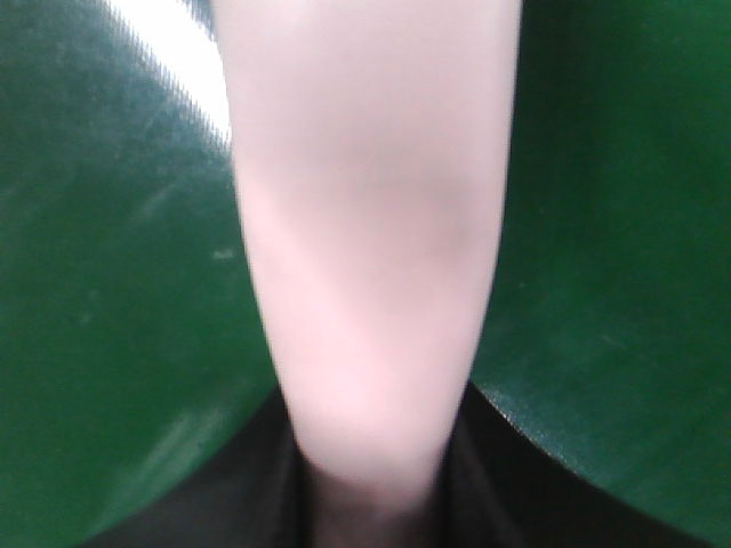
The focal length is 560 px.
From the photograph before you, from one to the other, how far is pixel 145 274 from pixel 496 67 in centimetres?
10.7

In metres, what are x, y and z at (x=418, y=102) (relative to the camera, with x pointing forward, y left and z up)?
(0.072, -0.007, 0.019)

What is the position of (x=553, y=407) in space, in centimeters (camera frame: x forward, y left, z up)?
(14.8, -4.9, -4.0)

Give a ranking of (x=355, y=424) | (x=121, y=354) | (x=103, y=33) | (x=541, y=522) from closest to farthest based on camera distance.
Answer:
(x=541, y=522) < (x=355, y=424) < (x=103, y=33) < (x=121, y=354)

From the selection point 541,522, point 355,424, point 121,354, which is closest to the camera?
point 541,522

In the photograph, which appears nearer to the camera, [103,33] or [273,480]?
[273,480]

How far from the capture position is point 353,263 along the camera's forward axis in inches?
3.06

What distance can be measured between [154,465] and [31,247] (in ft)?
0.227

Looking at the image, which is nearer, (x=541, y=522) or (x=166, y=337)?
(x=541, y=522)

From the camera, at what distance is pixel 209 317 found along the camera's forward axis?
0.150 meters

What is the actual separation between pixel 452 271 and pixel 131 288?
0.327 feet

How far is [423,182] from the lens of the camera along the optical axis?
7.6 centimetres

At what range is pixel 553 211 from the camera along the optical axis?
13.5 cm

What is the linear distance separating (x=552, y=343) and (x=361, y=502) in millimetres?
73

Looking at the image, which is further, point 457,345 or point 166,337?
point 166,337

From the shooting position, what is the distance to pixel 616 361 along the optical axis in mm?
144

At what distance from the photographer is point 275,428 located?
0.087 meters

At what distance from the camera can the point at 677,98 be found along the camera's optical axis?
0.127 metres

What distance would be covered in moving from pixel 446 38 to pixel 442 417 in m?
0.057

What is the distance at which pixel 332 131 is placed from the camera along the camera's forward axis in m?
0.072

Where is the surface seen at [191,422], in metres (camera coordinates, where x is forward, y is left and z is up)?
(0.158, 0.049, -0.047)

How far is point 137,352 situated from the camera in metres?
0.154
